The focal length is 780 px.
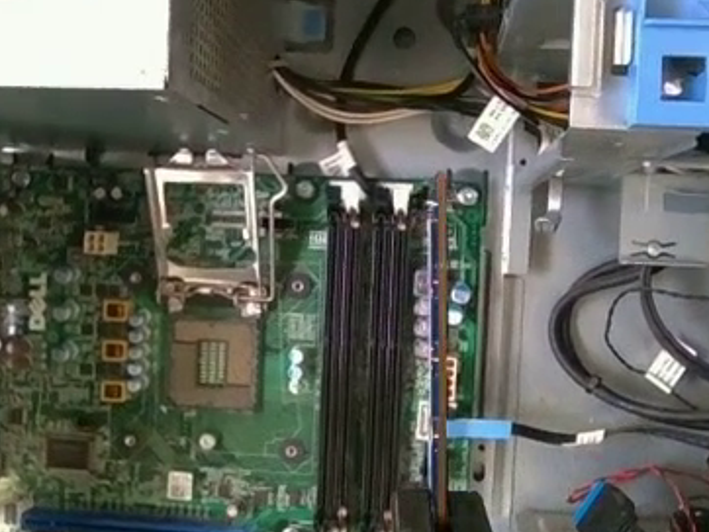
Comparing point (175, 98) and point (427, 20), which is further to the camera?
point (427, 20)

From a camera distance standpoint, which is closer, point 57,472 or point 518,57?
point 518,57

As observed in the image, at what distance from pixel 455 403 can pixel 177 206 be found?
0.152m

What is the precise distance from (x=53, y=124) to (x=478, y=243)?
0.178m

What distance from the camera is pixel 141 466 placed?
0.359 metres

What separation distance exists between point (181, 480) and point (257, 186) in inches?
5.48

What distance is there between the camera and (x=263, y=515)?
35.3cm

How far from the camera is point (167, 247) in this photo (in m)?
0.345

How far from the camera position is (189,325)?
0.351 metres

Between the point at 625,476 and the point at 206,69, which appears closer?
the point at 206,69

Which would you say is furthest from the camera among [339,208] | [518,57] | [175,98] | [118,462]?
[118,462]

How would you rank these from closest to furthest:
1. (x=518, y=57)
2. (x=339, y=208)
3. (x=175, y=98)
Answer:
(x=175, y=98), (x=518, y=57), (x=339, y=208)

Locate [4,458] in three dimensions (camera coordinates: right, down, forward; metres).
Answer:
(-0.164, 0.090, 0.366)

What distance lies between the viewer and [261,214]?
1.115ft

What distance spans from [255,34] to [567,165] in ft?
0.424

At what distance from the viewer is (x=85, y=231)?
35.1 cm

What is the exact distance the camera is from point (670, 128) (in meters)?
0.186

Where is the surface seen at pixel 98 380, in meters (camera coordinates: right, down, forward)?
(-0.117, 0.053, 0.359)

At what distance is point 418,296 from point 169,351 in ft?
0.380

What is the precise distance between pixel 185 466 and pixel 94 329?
7.5 centimetres

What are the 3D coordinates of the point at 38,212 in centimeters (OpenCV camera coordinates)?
(-14.5, -2.5, 36.1)

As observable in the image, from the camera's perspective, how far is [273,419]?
35.1 cm

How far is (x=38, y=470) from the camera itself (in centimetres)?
36.4
